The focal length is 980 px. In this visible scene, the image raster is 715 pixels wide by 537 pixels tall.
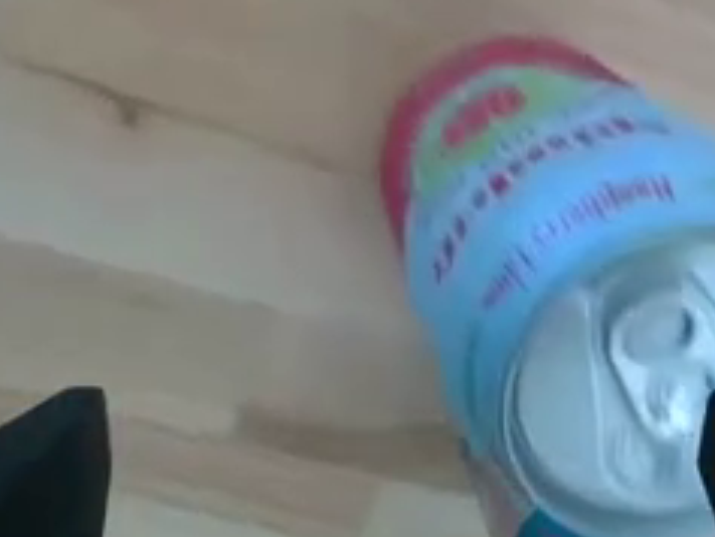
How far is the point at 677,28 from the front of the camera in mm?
251

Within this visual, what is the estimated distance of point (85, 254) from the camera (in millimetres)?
264

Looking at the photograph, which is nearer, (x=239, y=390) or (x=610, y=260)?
(x=610, y=260)

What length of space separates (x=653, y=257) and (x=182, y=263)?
0.505ft

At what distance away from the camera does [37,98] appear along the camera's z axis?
246mm

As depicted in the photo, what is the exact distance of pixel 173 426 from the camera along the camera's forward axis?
0.943 feet

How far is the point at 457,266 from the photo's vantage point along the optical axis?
165 millimetres

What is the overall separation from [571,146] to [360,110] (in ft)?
0.331

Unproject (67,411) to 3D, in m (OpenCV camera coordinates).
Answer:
(-0.029, 0.014, 0.097)

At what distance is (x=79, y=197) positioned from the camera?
25.8 centimetres

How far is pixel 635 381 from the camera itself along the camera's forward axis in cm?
14.5

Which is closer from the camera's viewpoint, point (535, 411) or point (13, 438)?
point (13, 438)

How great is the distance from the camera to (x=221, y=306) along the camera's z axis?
0.896 ft

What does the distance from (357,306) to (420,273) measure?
0.316 feet

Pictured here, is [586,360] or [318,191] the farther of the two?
[318,191]

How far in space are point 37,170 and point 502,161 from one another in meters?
0.137

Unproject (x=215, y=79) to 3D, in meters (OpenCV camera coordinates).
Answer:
(-0.036, -0.047, 0.248)

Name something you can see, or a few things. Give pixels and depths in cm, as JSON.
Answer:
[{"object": "upright can", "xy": [632, 327], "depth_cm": 14.3}]
